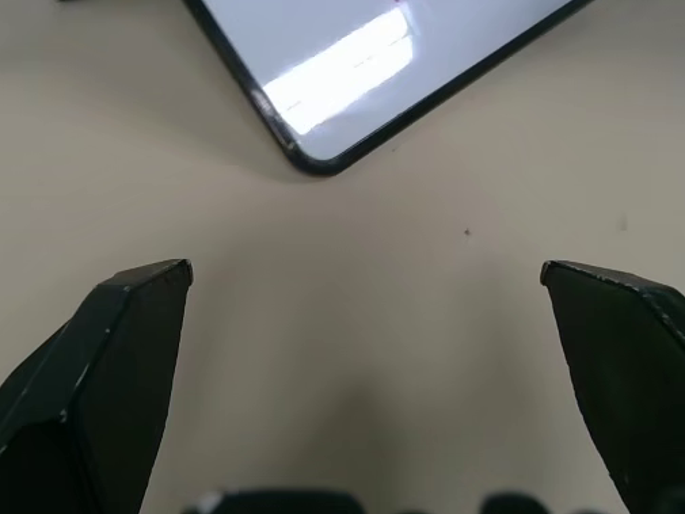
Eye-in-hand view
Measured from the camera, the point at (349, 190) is 15.5 centimetres away.
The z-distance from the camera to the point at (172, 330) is 9.2 centimetres.
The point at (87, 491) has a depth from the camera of 6.3 centimetres.
